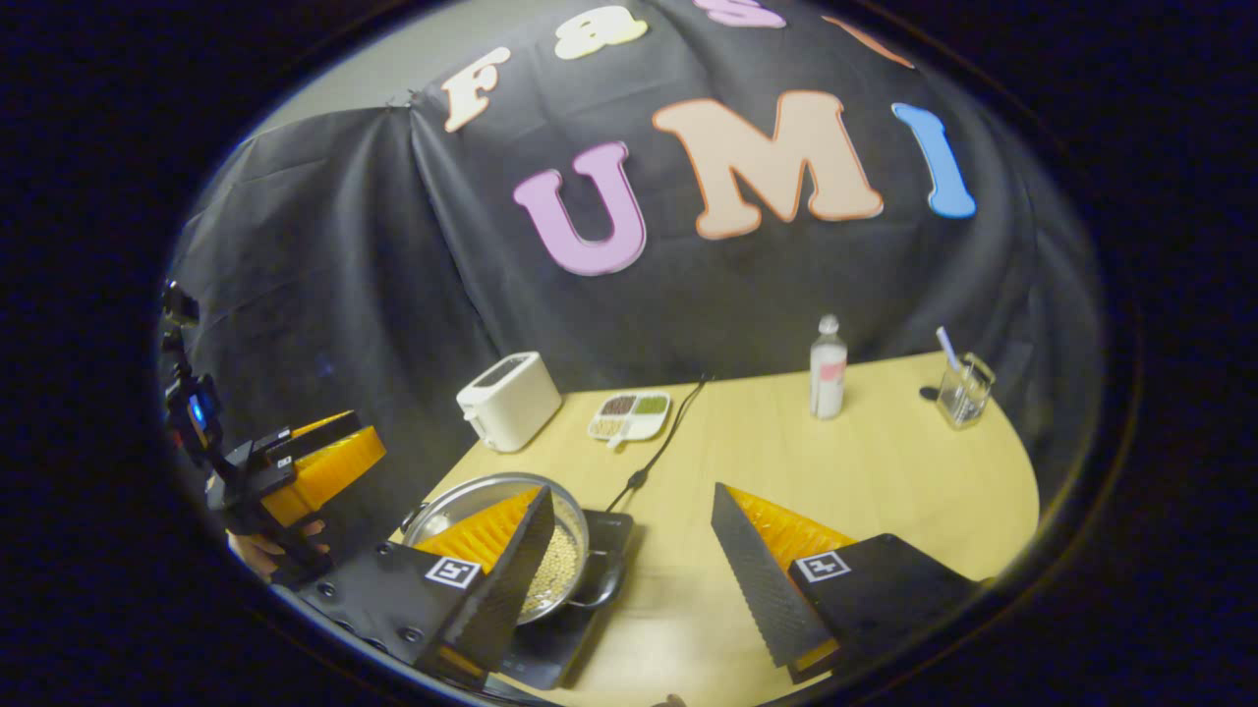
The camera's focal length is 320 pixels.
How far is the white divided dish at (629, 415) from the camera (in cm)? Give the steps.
Physical size ~ 17.0 cm
Edge pixels: (587, 427), (670, 408)
Size in pixels = sqrt((670 - 587)**2 + (427 - 408)**2) = 85 px
Distance from the camera = focal length * physical size / size in pixels = 320 * 17.0 / 85 = 64.0 cm
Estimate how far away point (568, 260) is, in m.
0.654
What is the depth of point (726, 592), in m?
0.250
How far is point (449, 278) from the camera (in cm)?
76.5
